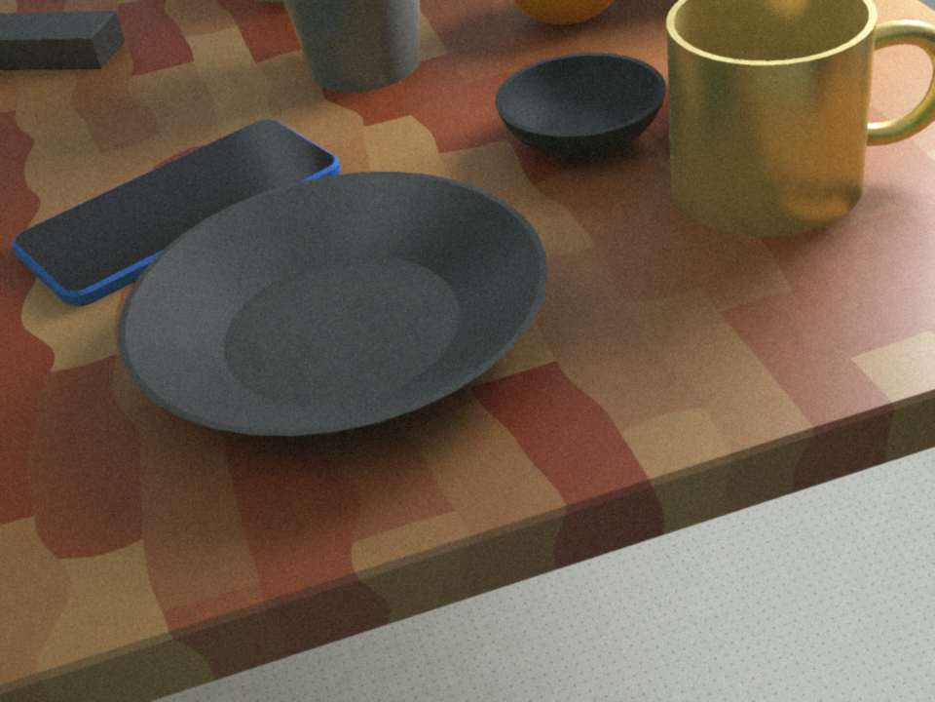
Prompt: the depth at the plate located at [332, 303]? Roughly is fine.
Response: 54 centimeters

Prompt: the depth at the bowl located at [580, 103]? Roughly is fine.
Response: 65 centimeters

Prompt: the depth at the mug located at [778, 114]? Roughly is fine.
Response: 51 centimeters

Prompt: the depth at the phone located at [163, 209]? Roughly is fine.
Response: 61 centimeters

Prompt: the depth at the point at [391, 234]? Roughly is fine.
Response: 57 centimeters

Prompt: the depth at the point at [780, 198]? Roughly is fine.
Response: 54 centimeters

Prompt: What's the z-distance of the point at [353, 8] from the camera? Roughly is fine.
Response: 66 centimeters

